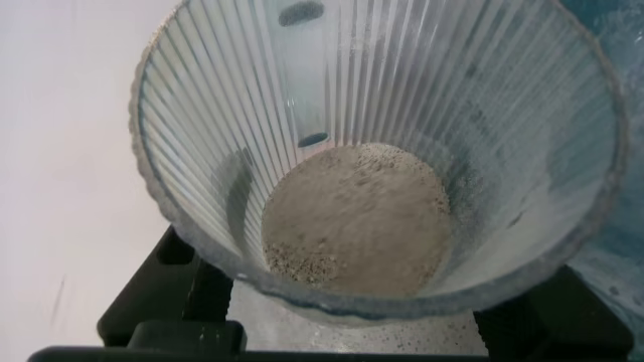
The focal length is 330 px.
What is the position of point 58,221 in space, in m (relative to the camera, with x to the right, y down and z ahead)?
(-0.260, 0.042, 0.325)

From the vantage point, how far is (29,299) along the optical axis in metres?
0.375

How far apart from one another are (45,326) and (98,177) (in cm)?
25.5

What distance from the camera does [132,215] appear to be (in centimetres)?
35.9

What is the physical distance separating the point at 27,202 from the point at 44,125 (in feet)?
0.292

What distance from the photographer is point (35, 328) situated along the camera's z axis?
0.409m

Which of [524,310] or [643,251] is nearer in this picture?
[524,310]

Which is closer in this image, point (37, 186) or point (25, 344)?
point (37, 186)

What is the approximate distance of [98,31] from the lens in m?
0.242

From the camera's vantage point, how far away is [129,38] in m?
0.251

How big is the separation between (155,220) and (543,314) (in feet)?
1.275

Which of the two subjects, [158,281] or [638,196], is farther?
[638,196]

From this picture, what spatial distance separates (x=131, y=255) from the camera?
0.394 meters

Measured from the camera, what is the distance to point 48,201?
0.308 meters

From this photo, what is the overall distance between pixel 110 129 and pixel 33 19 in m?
0.092

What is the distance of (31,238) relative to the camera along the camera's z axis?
32.6 cm

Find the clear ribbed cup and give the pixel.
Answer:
(372, 151)

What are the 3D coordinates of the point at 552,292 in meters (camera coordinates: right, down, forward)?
(0.053, 0.025, 0.072)
